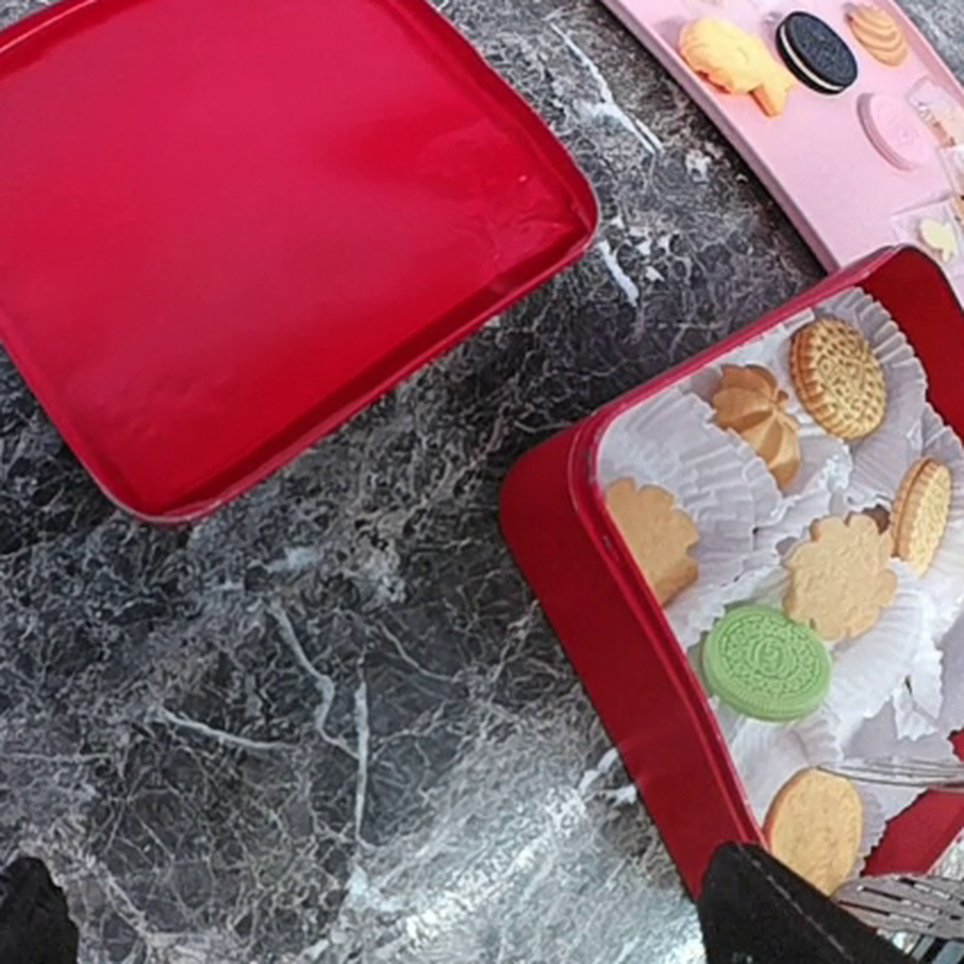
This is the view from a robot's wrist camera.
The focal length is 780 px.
(1) which direction should the gripper slide sideways so it gets closer to the red lid at (x=233, y=183)?
Solution: Left
(2) The pink round cookie at (x=894, y=126) stays put while the red box at (x=605, y=615) is moved to it. Is that move closer to the camera or farther from the camera?
Solution: Farther
(3) Relative to the line the gripper points along, is the red box at (x=605, y=615) more than 2.6 centimeters off?
Solution: Yes
